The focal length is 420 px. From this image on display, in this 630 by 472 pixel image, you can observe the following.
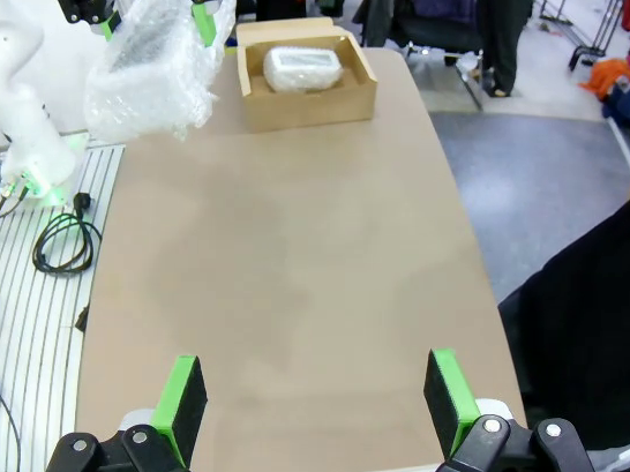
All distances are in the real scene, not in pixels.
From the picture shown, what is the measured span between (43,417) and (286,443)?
1.501ft

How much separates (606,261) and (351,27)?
2.451 m

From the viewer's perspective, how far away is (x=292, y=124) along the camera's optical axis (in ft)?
2.499

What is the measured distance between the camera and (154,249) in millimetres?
617

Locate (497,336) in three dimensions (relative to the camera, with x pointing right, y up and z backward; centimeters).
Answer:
(25.7, -13.9, -54.2)

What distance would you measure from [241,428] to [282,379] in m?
0.082

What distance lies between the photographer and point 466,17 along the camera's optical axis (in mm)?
2083

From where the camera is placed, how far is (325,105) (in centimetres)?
73.5

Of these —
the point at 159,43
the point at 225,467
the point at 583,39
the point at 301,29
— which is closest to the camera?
the point at 159,43

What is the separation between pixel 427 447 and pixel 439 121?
2022 mm

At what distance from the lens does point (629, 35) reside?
3.093 metres

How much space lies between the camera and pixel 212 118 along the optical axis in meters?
0.788

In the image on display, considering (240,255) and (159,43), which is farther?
(240,255)

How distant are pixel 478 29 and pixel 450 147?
75.1 cm

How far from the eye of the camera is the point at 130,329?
0.542 meters

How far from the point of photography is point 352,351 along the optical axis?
1.747 feet

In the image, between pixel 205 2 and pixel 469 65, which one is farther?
pixel 469 65

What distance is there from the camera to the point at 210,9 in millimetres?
266

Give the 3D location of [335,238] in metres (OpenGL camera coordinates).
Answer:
(0.030, -0.003, -0.633)

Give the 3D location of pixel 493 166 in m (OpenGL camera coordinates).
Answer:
(0.918, 0.359, -2.022)

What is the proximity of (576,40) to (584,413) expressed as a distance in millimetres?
3741

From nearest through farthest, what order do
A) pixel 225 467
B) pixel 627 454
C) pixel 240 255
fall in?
1. pixel 225 467
2. pixel 240 255
3. pixel 627 454

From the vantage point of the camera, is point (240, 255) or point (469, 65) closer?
point (240, 255)
